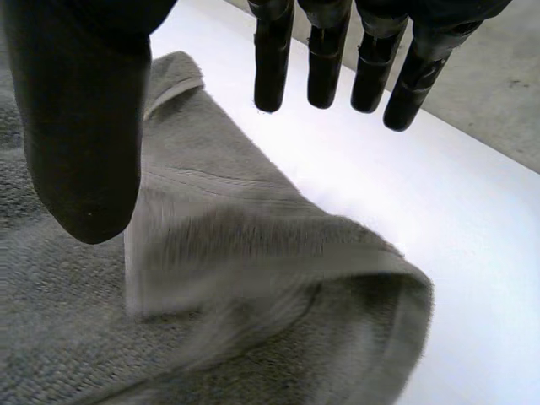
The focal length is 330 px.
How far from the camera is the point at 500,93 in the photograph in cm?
57.2

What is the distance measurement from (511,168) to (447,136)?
11.9 centimetres

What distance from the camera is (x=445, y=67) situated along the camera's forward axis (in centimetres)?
60.2

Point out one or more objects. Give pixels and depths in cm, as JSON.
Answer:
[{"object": "grey wall", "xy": [515, 94], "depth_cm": 56.3}]

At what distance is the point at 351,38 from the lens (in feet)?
2.201

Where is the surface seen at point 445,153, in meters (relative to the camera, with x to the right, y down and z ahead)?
(0.294, -0.077, 0.544)

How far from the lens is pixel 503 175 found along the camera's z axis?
543mm

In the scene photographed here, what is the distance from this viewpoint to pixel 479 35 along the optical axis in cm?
55.6

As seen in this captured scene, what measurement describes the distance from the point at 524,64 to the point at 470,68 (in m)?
0.076

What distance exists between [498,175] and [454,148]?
8.0cm

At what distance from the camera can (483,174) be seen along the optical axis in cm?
53.0

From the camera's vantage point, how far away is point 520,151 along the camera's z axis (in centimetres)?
59.1

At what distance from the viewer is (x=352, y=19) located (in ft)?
2.147

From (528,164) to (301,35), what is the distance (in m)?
0.513

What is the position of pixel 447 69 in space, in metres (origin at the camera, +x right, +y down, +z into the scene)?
(0.329, -0.238, 0.601)
